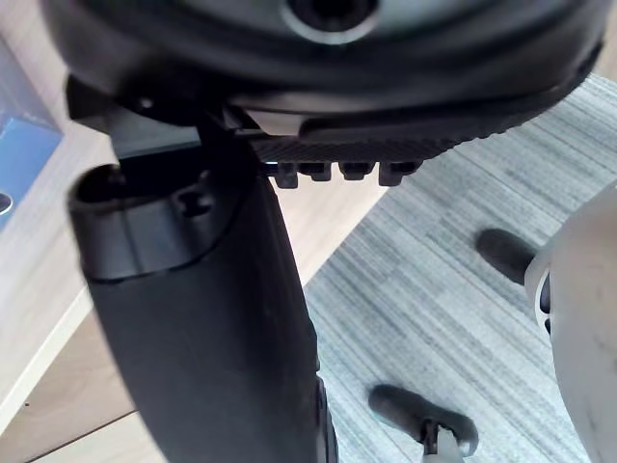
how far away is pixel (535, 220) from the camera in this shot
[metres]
0.526 metres.

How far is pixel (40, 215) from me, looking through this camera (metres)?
The camera is 0.251 metres from pixel (40, 215).

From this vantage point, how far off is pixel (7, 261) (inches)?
About 10.4 inches.

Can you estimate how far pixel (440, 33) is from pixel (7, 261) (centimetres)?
Close to 38.3 centimetres.

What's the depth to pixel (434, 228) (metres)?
About 0.586 metres.

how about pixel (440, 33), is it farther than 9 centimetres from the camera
no

